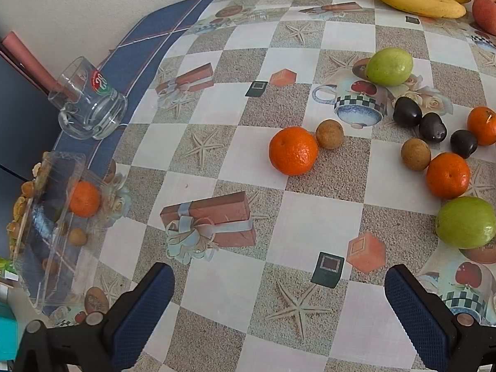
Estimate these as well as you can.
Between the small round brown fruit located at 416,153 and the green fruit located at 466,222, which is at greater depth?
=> The small round brown fruit
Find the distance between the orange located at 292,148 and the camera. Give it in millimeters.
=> 194 mm
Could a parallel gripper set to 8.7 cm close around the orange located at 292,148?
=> Yes
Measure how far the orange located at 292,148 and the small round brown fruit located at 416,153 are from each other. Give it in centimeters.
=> 9.9 cm
